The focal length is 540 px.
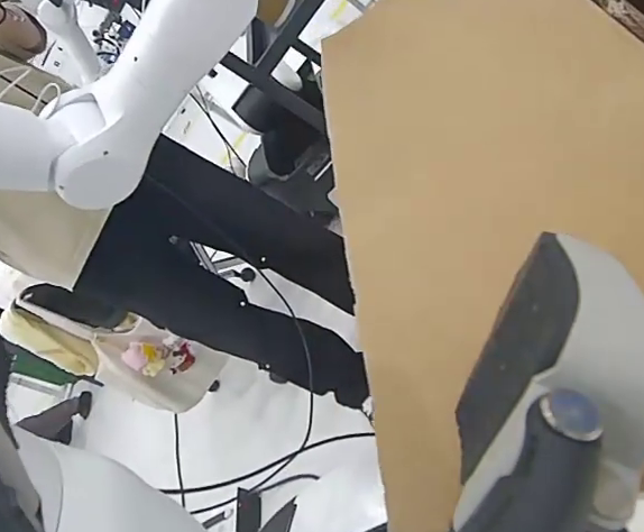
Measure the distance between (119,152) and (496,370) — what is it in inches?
20.17

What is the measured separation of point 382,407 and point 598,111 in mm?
116

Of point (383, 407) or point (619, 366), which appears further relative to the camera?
point (383, 407)

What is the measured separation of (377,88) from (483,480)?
0.679 ft

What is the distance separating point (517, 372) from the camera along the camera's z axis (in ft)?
0.292

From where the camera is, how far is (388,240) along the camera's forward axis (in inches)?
7.71

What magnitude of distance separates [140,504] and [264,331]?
2.093ft

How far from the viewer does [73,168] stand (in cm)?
51.9

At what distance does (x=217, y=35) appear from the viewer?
47.5 centimetres

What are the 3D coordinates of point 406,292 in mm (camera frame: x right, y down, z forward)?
(25, 10, 178)

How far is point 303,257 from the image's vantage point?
112.1 centimetres

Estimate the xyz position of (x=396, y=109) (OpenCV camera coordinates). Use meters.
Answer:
(0.031, -0.066, 0.237)

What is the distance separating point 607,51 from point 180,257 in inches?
33.96

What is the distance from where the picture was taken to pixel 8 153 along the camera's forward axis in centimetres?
48.5

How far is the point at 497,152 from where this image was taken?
0.620 feet

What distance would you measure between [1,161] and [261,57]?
0.450 metres

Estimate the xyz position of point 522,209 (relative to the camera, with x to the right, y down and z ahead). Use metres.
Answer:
(0.059, -0.015, 0.167)

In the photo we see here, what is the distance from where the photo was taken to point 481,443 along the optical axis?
3.48 inches

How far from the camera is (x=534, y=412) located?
0.258 feet
